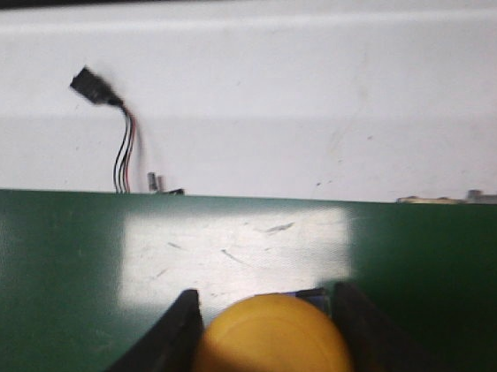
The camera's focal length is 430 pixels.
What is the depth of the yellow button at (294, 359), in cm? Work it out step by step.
Physical span ~ 3.3 cm
Endpoints: (194, 359), (349, 359)
Span in the image = 349 - 194 = 155 px
Distance from the camera = focal length * physical span / span in the image = 430 * 3.3 / 155 = 9.2 cm
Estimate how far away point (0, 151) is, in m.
0.360
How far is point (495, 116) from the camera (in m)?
0.294
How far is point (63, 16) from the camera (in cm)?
38.0
